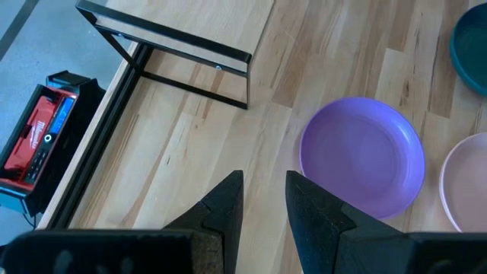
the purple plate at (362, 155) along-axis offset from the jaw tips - 0.28m.
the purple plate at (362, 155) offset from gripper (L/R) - 0.18m to the right.
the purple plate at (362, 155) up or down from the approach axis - Down.
